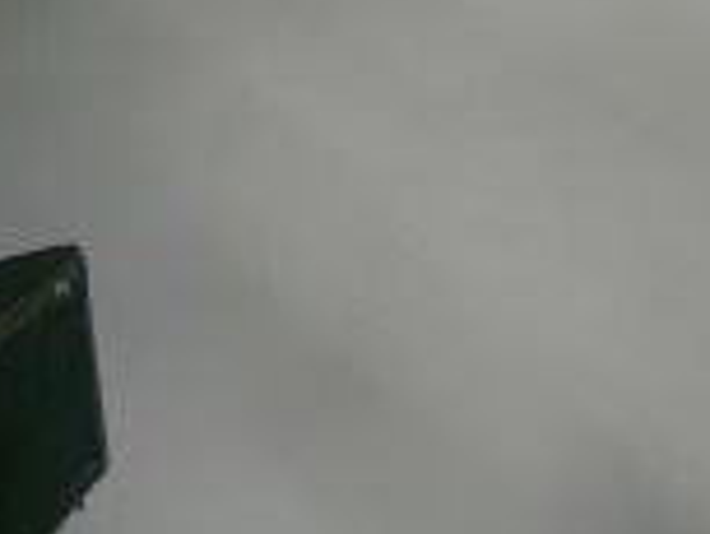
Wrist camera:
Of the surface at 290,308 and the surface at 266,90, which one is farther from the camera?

the surface at 266,90

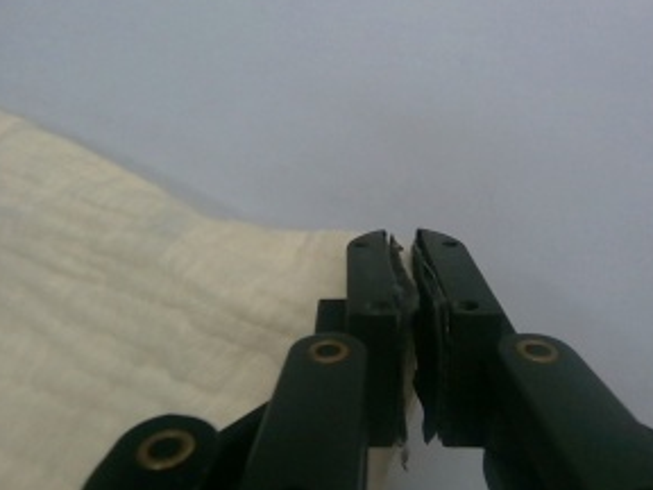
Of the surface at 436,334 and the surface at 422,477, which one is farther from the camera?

the surface at 422,477

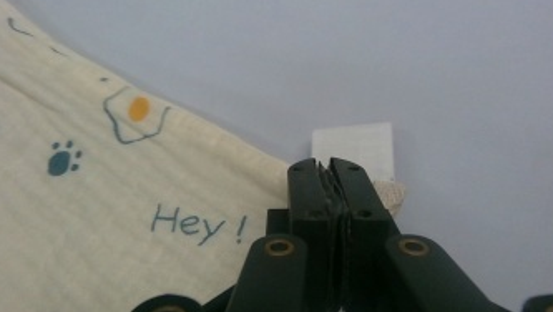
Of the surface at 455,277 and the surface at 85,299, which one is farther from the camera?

the surface at 85,299

